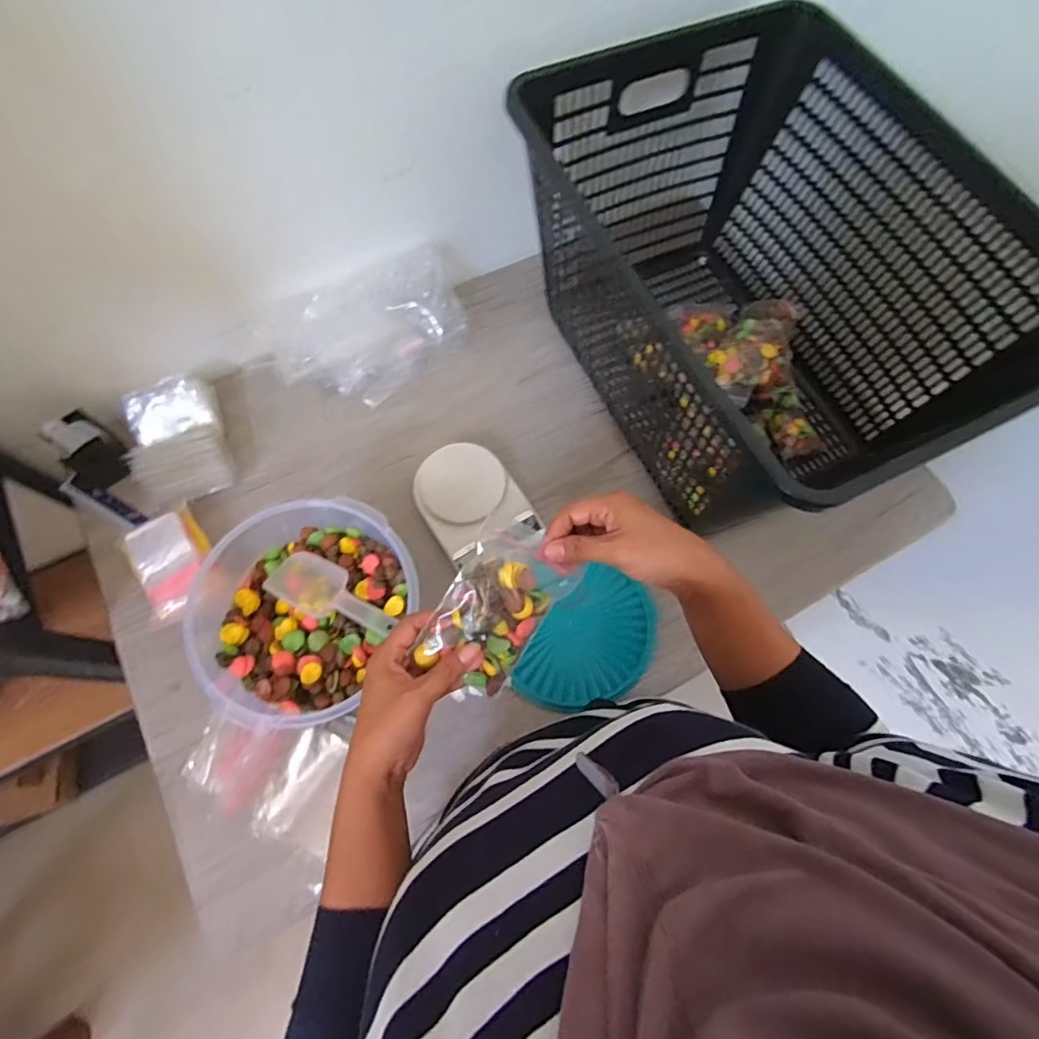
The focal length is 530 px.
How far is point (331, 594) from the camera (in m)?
0.52
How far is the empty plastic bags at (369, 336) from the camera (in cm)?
76.6
